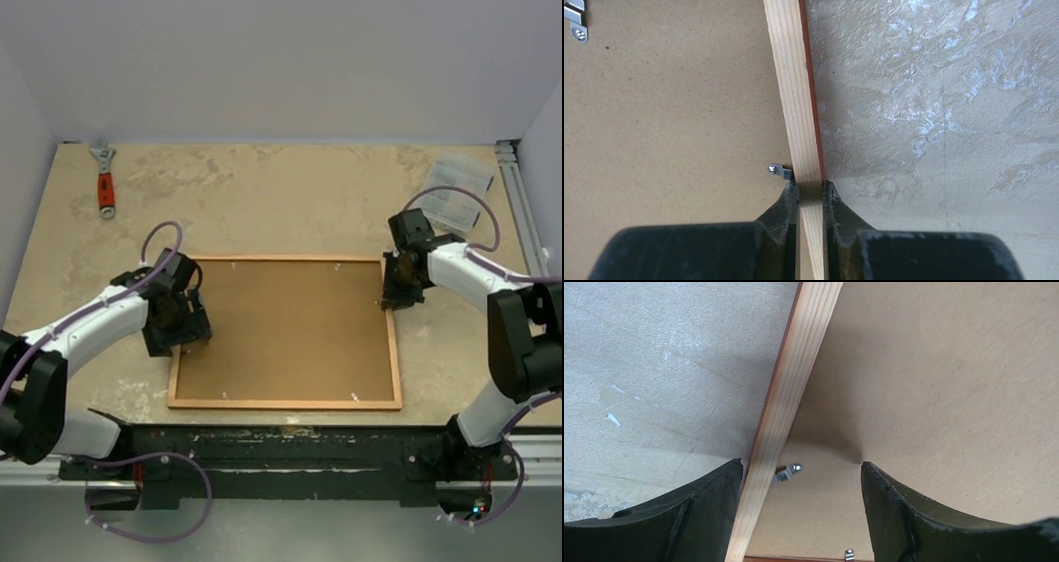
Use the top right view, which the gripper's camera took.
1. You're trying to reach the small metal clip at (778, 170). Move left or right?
The small metal clip at (778, 170) lies to the gripper's left.
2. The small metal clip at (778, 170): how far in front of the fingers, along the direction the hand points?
The fingertips would draw even with the small metal clip at (778, 170) after a forward move of 0.6 inches.
